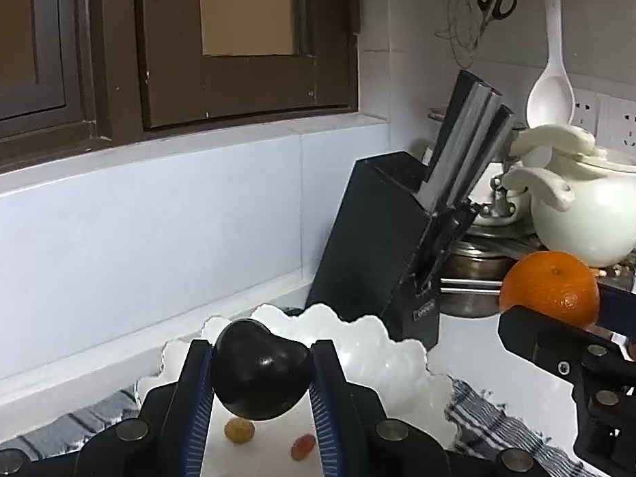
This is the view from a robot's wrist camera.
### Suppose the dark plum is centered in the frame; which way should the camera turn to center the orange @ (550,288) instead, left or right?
Right.

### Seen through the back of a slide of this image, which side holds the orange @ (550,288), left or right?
Left.

